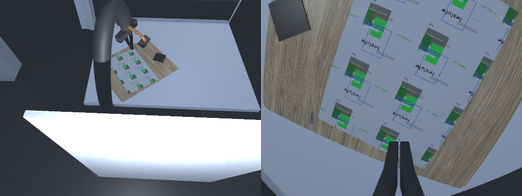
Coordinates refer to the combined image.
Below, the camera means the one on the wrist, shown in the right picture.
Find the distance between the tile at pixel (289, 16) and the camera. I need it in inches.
12.6 inches

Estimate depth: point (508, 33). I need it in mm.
266 millimetres

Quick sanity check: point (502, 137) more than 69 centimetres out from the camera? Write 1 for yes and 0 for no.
0

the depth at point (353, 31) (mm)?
313 millimetres

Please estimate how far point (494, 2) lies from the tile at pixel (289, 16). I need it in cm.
30.3 centimetres

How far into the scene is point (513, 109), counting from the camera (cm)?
30.8 centimetres

